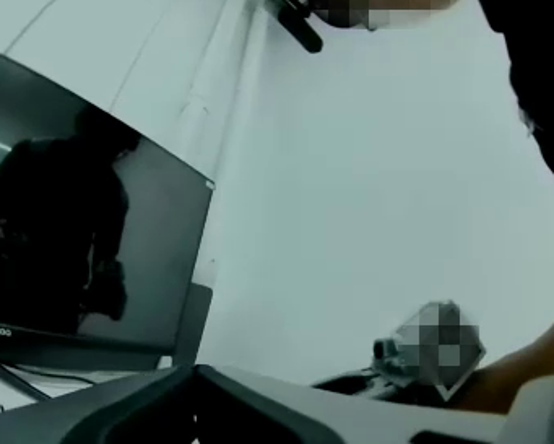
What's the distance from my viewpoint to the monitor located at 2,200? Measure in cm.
around 18.2cm
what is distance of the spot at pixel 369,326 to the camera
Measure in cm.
around 75.4cm
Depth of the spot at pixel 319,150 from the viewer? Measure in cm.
around 109.3cm
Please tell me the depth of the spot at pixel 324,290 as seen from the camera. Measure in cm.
around 85.6cm
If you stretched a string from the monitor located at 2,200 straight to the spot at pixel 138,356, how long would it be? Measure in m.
around 0.427m
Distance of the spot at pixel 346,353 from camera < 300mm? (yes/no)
no
